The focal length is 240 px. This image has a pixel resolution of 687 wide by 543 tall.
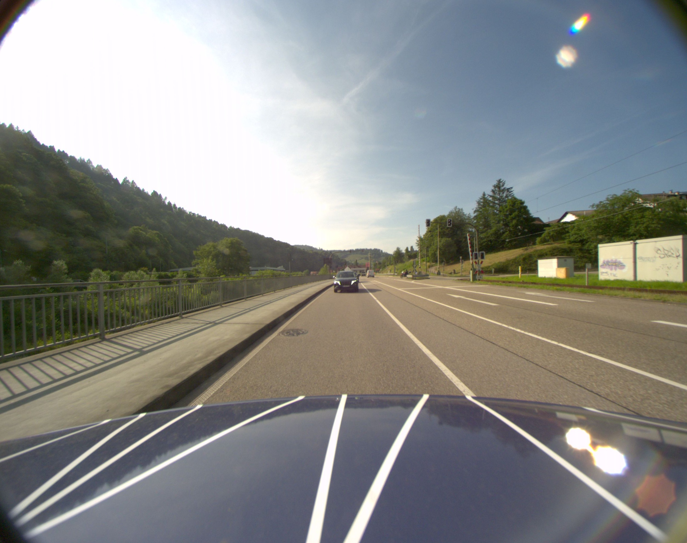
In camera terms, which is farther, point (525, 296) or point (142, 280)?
point (142, 280)

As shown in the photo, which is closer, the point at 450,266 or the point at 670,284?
the point at 670,284

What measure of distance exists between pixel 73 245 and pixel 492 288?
117m

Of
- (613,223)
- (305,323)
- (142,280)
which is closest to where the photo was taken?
(305,323)

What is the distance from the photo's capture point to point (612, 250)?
1916 cm

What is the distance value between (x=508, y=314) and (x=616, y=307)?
4281 mm

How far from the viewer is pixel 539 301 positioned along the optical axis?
10.9 m

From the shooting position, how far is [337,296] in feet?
54.2

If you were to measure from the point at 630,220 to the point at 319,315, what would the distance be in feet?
213

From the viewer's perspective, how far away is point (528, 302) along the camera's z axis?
11.0 meters

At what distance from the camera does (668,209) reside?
42925 mm

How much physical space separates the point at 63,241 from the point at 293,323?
108m

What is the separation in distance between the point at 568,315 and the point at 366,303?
309 inches

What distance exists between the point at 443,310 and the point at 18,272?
57.6m

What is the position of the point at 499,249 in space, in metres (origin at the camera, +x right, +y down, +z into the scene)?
(44.47, -7.06, 69.49)

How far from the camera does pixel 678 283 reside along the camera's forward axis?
15223 mm

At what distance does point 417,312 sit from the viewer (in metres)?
9.57

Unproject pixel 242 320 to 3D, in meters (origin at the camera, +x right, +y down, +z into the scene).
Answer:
(-3.30, 1.49, 7.75)

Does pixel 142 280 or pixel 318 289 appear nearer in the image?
pixel 318 289

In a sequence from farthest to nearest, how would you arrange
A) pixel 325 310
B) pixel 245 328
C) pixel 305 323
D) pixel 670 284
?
pixel 670 284, pixel 325 310, pixel 305 323, pixel 245 328

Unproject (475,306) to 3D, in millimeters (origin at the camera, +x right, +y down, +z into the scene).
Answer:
(5586, 1395, 10275)

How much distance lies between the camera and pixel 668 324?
20.7 ft

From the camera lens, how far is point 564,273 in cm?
2313
